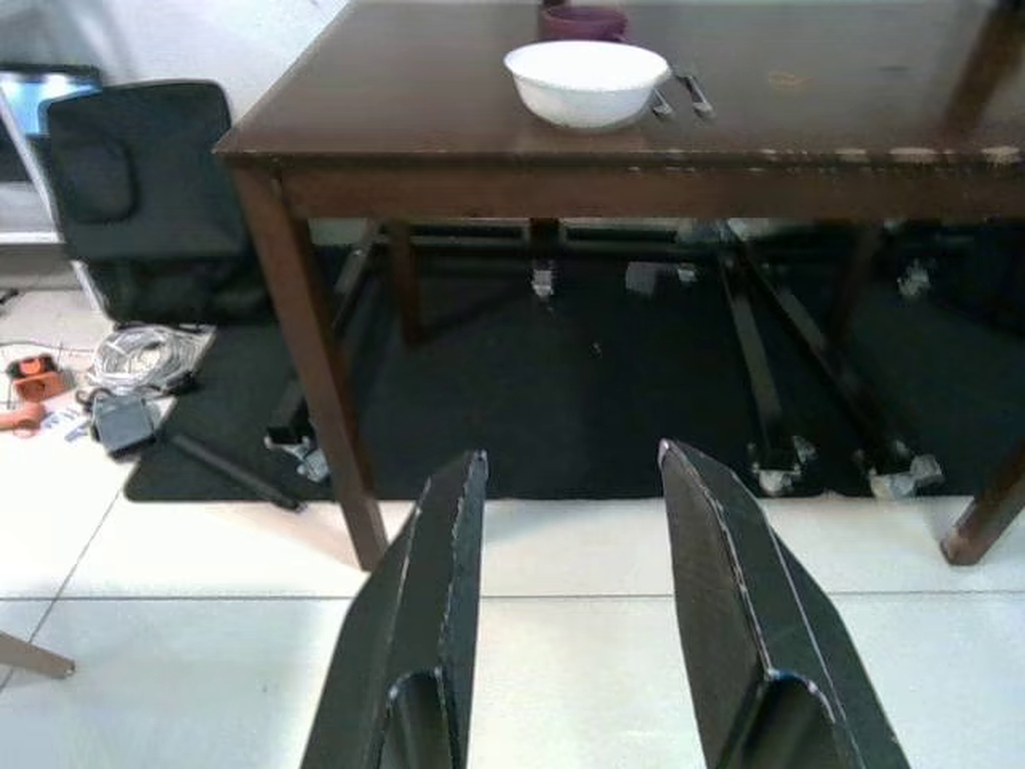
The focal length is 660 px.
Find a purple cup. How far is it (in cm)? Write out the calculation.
Pixel: (564, 23)
Endpoints: (541, 21), (626, 24)
Span in pixels = √((626 - 541)² + (24 - 21)²) = 85 px
Physical span ≈ 9.8 cm
Distance from the camera = focal length × physical span / span in pixels = 660 × 9.8 / 85 = 76.1 cm
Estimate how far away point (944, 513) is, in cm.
105.4
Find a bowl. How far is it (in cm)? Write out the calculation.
Pixel: (578, 95)
Endpoints: (516, 85), (655, 85)
Span in pixels = 655 - 516 = 139 px
Physical span ≈ 13.3 cm
Distance from the camera = focal length × physical span / span in pixels = 660 × 13.3 / 139 = 63.2 cm
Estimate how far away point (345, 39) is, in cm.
88.1
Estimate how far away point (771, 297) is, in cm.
137.7
